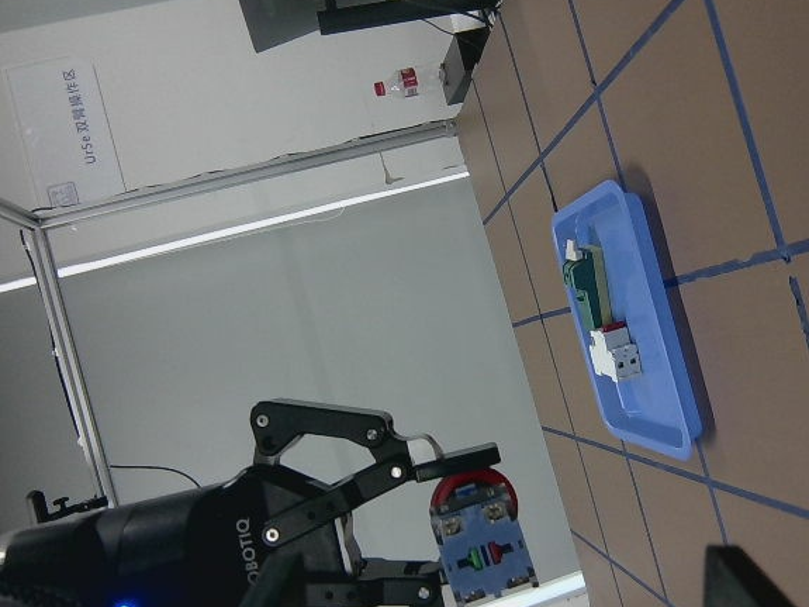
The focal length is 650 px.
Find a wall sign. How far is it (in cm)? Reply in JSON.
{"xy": [64, 131], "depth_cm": 235.2}
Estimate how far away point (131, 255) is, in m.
2.381
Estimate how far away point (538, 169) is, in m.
1.038
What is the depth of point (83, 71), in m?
2.372
